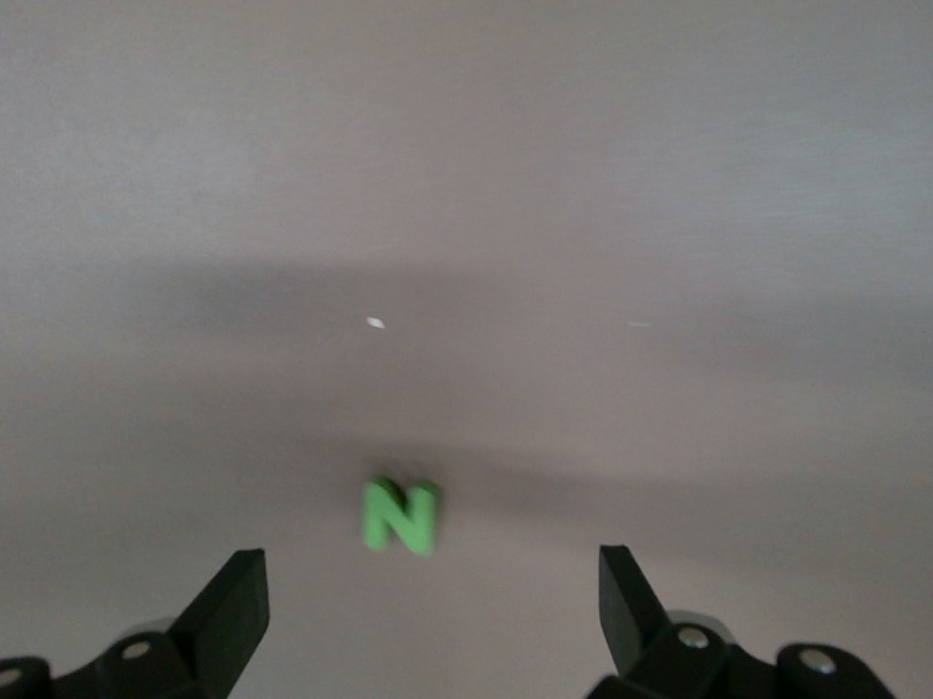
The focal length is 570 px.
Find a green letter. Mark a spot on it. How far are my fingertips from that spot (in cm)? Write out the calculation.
Where the fingertips would meet: at (432, 556), depth ≈ 16.4 cm
Green letter: at (387, 513), depth ≈ 25.0 cm
Ahead = object depth − fingertip depth = 25.0 − 16.4 = 8.6 cm
Right of the fingertips ≈ -2.6 cm
Down from the fingertips ≈ 1.2 cm
Distance = √(ahead² + right² + down²) = √(8.6² + (-2.6)² + 1.2²) = 9.1 cm
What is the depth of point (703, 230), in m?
0.22
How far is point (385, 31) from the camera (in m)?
0.22
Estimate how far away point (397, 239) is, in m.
0.23
